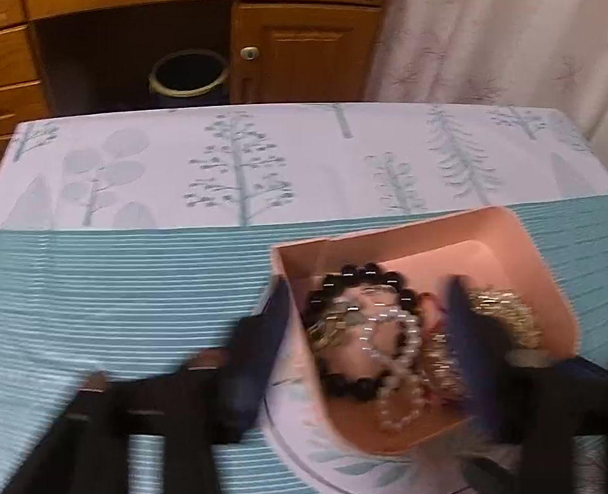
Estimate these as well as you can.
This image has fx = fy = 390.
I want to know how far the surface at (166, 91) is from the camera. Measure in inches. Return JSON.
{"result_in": 41.7}
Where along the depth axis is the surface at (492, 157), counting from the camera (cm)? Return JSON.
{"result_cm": 37.6}
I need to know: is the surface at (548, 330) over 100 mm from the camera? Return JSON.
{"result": true}
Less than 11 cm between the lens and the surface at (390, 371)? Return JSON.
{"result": false}
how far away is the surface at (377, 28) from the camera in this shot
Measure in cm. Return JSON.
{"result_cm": 88.1}
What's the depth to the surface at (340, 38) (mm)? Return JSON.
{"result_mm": 897}
